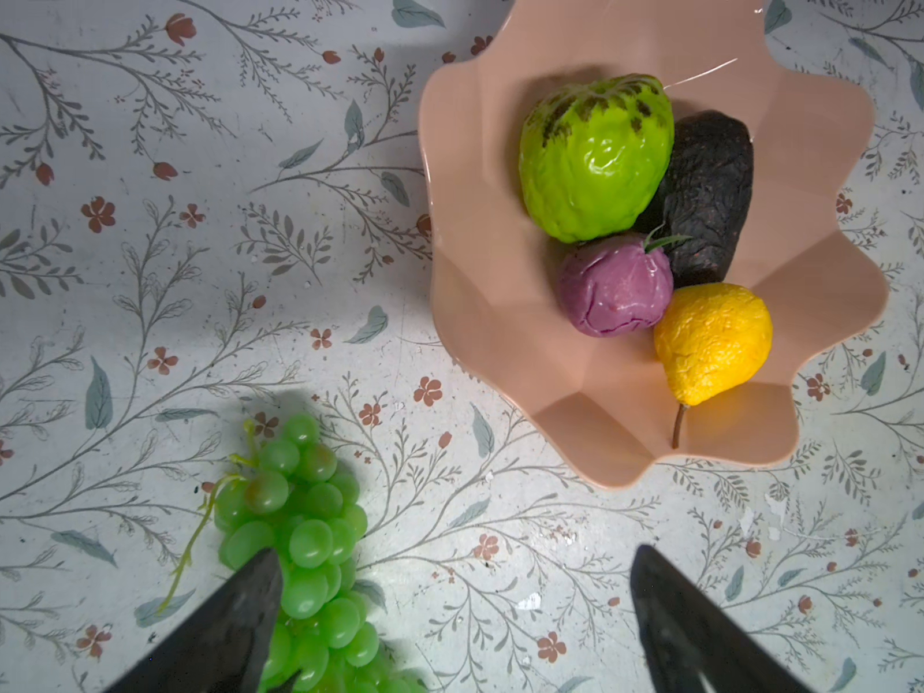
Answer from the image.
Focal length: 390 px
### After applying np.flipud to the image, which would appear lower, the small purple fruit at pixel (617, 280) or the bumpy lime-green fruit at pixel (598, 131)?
the bumpy lime-green fruit

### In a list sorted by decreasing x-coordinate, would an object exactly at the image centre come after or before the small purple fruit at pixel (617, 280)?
after

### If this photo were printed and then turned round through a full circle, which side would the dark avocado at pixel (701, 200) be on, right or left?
right

